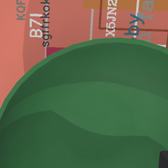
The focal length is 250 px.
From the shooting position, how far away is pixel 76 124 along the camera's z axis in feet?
0.721

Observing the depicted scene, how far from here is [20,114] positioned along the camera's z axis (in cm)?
18.9

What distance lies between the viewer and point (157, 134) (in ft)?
0.734

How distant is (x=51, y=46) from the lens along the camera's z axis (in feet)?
0.668

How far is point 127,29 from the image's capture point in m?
0.207

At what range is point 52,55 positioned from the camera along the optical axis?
0.500 feet

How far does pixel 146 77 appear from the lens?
202 mm

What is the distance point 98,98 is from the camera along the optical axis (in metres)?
0.216

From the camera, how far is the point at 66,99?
212mm

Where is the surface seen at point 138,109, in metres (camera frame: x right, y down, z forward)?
(0.048, 0.023, 0.222)
